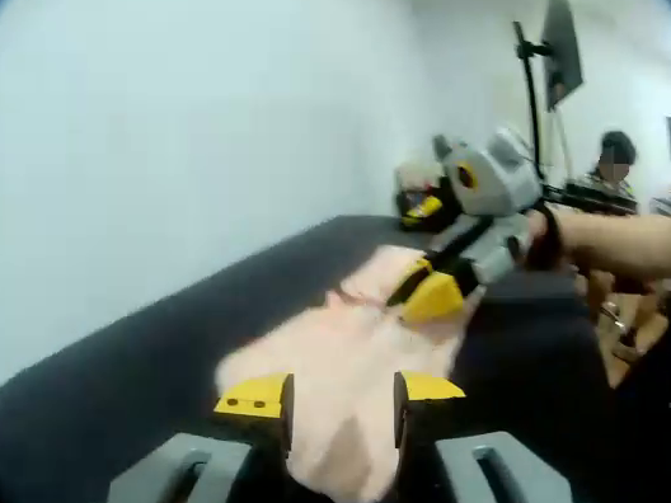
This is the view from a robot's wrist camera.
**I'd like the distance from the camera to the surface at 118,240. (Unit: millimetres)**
Roughly 365 millimetres.

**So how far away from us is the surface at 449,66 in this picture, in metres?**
Roughly 1.777 metres from the viewpoint.

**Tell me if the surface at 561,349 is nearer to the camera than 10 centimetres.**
Nope

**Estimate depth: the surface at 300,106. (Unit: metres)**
About 0.726 metres from the camera.

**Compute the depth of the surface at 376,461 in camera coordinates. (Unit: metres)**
Roughly 0.144 metres.

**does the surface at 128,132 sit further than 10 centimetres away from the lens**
Yep

